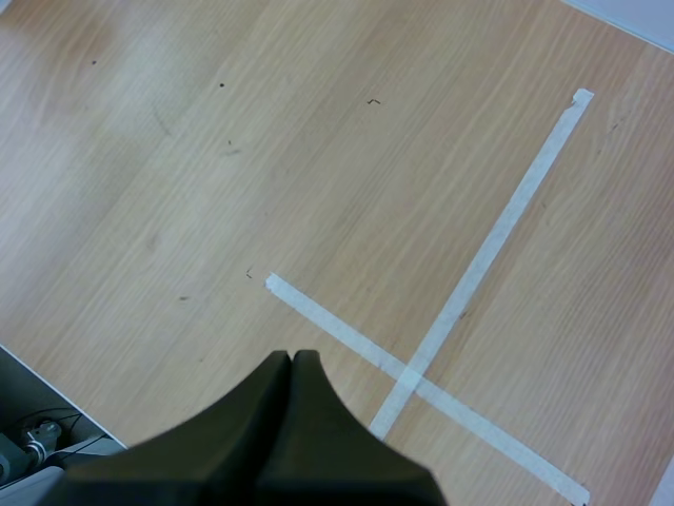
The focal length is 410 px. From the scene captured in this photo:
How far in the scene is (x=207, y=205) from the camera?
30.0 cm

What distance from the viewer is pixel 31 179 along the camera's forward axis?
313mm

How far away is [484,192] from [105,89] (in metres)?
0.305

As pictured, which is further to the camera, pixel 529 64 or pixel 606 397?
pixel 529 64

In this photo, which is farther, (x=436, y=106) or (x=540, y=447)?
(x=436, y=106)

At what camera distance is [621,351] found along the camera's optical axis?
26.5cm

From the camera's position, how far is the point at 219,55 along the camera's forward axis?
1.057 ft

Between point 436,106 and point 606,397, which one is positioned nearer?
point 606,397

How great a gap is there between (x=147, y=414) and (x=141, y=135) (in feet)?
0.676

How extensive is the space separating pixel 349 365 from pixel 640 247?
0.703 feet

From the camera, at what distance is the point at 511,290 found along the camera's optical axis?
27.6 centimetres

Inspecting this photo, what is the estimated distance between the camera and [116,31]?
33.2 cm

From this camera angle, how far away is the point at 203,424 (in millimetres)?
71

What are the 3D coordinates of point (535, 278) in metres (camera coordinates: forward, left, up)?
(0.277, -0.132, -0.015)

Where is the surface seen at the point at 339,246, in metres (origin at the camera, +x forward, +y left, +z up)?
(0.289, 0.001, 0.007)

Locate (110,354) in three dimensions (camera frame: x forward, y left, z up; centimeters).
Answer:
(28.4, 16.2, -6.9)

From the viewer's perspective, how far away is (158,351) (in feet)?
0.926

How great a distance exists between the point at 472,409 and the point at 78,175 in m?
0.333

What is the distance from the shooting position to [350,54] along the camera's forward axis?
316 mm

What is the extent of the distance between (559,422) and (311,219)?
212 mm

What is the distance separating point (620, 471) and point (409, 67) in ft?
1.016
